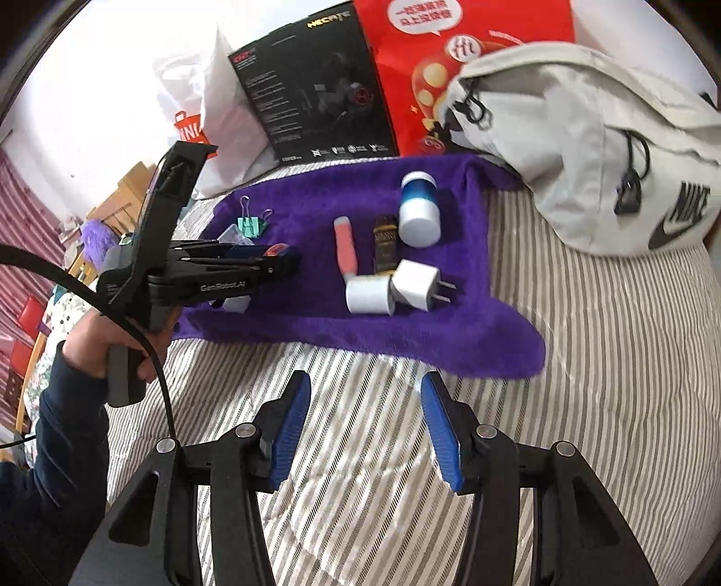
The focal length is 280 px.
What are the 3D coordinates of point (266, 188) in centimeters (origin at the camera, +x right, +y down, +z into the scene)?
(-13.5, -16.0, 33.3)

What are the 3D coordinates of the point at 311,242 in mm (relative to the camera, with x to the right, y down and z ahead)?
(-58, -68, 282)

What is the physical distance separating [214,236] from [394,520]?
360 mm

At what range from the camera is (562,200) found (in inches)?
6.84

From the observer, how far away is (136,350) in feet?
0.532

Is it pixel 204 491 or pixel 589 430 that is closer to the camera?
pixel 589 430

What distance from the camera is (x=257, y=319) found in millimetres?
203

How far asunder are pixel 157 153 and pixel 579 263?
1.053 meters

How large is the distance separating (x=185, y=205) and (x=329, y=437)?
0.596ft

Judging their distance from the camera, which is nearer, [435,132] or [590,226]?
[590,226]

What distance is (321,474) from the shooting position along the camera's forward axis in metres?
0.163

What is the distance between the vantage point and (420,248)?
0.778 ft

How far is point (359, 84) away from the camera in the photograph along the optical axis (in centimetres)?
26.3

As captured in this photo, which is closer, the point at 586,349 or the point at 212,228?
the point at 586,349

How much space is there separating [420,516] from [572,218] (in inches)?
9.74

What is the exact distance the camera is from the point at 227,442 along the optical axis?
0.068 metres

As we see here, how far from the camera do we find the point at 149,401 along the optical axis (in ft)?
0.773
